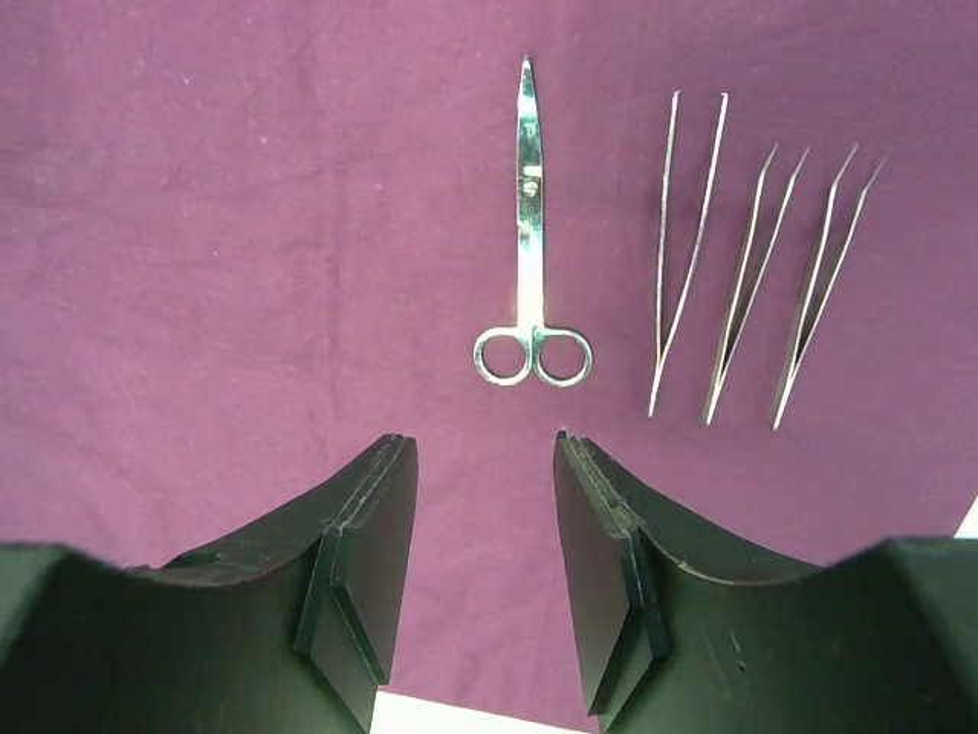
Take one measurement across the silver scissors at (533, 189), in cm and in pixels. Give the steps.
Physical span: about 12.1 cm
Endpoints: (533, 74), (533, 370)
Apparent span = 370 - 74 = 296 px
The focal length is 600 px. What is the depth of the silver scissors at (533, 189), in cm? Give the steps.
Depth = focal length * physical span / apparent span = 600 * 12.1 / 296 = 24.5 cm
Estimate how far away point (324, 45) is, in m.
0.229
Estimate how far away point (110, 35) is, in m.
0.240
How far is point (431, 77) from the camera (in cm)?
22.8
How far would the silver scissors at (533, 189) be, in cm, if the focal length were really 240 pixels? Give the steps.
Depth = focal length * physical span / apparent span = 240 * 12.1 / 296 = 9.8 cm
